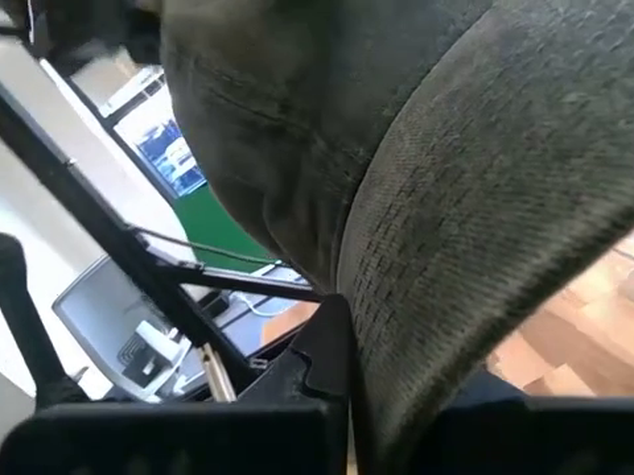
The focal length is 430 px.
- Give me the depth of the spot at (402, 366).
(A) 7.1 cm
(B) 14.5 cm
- A
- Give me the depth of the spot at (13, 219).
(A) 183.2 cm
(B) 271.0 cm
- B
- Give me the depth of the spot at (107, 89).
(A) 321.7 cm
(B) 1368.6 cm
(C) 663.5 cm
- A
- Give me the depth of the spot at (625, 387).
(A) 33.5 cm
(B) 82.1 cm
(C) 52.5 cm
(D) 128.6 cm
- A
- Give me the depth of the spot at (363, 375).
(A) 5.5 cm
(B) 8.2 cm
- B
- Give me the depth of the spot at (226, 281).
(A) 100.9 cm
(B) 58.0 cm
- B
